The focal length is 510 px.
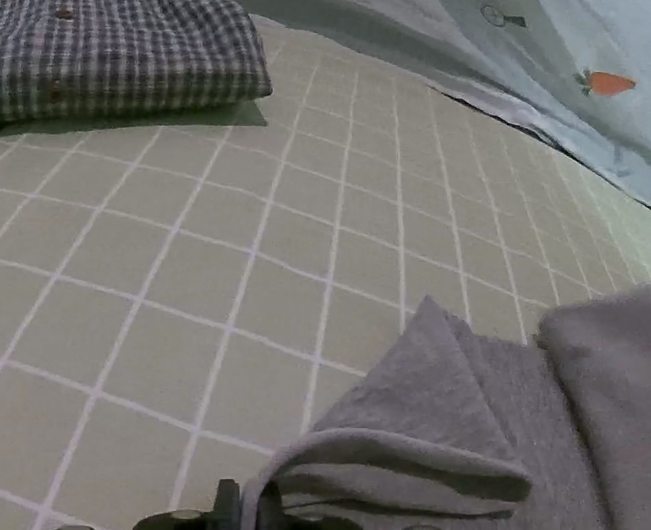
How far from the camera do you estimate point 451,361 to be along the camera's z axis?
0.222m

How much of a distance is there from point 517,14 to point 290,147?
33.8cm

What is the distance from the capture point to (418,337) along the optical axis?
0.230m

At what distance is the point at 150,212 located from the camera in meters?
0.248

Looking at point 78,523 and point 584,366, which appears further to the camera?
point 584,366

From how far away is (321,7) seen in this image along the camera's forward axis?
0.510 meters

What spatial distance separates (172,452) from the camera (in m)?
0.163

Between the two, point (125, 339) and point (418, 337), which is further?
point (418, 337)

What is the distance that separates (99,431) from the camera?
0.521 ft

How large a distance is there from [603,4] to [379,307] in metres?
0.452

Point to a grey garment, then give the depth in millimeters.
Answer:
(589,423), 235 millimeters

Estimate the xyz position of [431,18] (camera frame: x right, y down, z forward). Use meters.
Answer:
(0.123, -0.274, 0.511)

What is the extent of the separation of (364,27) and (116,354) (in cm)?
47.0

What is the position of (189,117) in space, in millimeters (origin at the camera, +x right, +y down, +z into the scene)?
(-87, -102, 328)

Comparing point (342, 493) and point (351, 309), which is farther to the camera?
point (351, 309)

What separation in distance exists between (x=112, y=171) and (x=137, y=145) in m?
0.032

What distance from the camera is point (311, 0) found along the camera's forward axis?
19.83 inches

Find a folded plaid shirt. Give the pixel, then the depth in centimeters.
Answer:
[61,60], 26.3 centimeters

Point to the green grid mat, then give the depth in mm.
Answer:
(143, 300), 207 mm

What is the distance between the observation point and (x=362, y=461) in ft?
0.533
